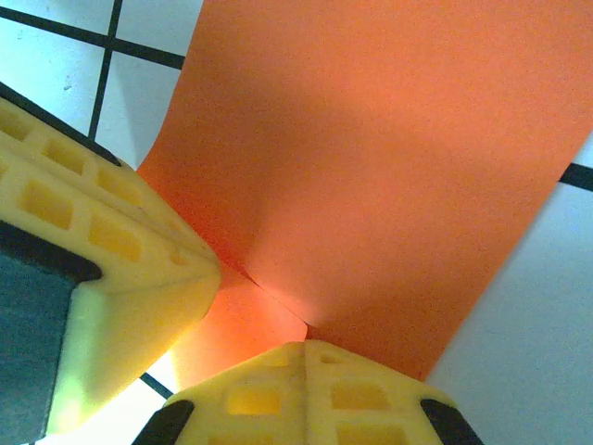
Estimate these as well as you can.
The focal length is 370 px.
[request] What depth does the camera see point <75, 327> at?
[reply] About 54 mm from the camera.
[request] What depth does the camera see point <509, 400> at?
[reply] About 76 mm from the camera.
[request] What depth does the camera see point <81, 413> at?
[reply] About 64 mm from the camera.
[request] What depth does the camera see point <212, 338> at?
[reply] About 109 mm from the camera.
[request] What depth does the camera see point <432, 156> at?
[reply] About 79 mm from the camera.
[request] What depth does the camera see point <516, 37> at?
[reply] About 71 mm from the camera.
